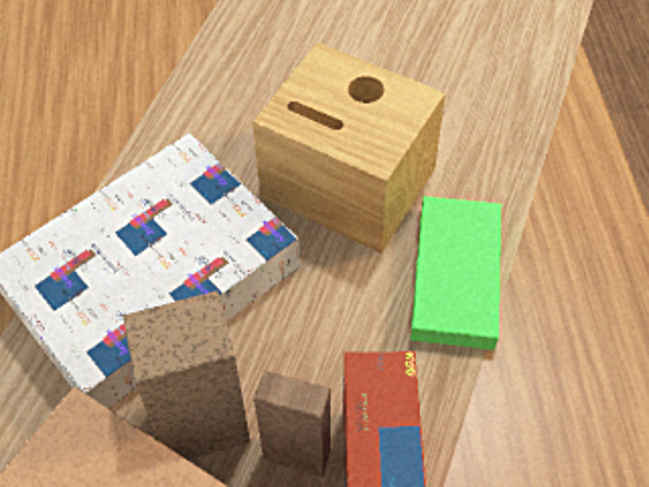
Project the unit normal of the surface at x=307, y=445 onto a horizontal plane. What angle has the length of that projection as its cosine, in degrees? About 0°.
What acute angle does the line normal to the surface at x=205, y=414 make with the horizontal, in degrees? About 0°.
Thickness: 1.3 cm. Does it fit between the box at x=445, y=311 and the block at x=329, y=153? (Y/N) N.
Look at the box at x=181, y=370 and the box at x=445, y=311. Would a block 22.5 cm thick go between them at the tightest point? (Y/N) N.
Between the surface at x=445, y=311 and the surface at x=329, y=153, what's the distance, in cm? About 11.8 cm.
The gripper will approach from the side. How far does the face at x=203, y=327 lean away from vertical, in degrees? About 90°.
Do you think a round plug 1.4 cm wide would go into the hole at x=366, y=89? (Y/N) Y.
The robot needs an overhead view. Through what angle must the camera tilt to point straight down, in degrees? About 33°.
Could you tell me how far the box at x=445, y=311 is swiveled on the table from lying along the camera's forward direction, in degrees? About 8°.
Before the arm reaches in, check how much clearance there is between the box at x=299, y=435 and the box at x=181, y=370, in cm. About 1.0 cm.
